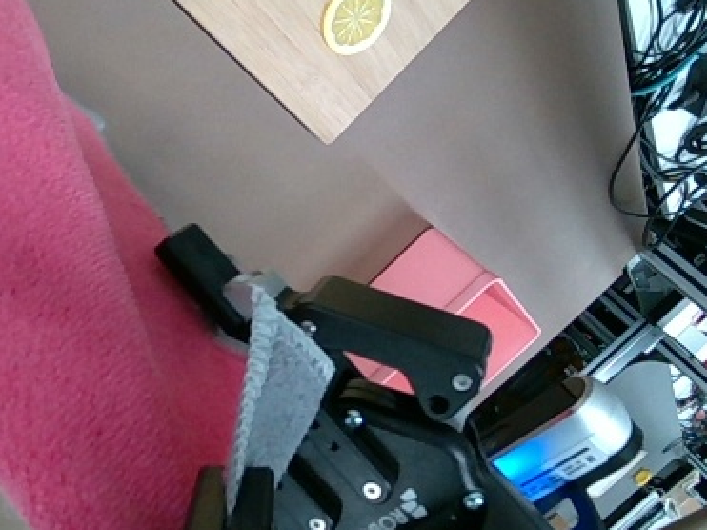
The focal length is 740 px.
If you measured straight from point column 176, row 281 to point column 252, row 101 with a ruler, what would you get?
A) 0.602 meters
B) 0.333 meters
B)
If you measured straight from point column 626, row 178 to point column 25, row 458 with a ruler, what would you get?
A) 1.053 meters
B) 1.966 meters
A)
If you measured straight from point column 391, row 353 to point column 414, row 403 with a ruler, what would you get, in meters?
0.022 meters
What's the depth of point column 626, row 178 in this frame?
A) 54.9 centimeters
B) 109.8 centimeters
B)
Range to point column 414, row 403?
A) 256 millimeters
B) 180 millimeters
A)
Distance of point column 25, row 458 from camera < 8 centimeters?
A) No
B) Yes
A)
